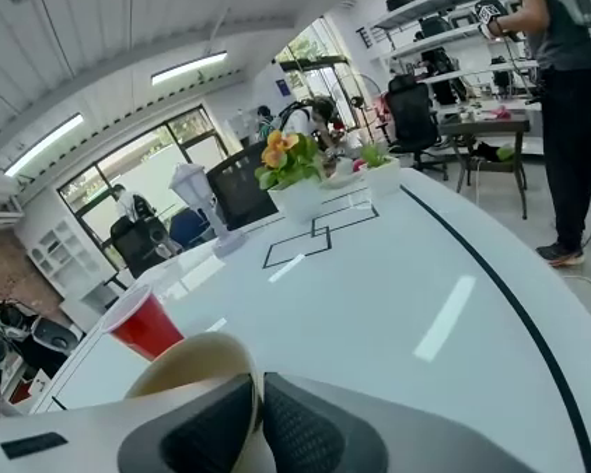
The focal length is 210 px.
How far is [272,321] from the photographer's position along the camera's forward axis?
0.616ft

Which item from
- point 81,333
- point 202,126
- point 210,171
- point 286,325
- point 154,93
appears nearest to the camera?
point 286,325

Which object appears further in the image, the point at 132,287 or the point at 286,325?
the point at 132,287

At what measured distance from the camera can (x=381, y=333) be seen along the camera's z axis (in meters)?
0.14

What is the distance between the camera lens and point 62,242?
2281 mm

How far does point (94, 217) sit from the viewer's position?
2.74 meters

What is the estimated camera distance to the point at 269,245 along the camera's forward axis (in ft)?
1.12

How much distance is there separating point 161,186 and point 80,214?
1.59 m

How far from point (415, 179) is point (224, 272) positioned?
13.59 inches

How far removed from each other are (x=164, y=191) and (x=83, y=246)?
1.80 m

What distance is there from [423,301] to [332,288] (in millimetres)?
80

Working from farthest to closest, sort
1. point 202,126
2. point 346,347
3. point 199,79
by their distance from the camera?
point 202,126
point 199,79
point 346,347

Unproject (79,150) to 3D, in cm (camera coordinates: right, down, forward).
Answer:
(-358.0, -169.8, 245.4)

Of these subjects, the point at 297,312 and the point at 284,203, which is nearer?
the point at 297,312

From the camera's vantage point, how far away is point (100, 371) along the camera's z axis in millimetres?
200

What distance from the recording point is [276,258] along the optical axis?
0.966 feet

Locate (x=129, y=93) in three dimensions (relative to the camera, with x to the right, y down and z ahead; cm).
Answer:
(-234.2, -231.1, 235.9)

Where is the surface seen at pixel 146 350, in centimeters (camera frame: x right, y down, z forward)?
(-15.0, 11.4, 16.0)

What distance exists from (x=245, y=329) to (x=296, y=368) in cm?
7.5

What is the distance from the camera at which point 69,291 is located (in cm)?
225.8

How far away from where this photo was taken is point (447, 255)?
17.4 cm

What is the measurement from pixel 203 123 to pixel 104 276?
3.60 meters

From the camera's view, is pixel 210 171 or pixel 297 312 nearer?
pixel 297 312
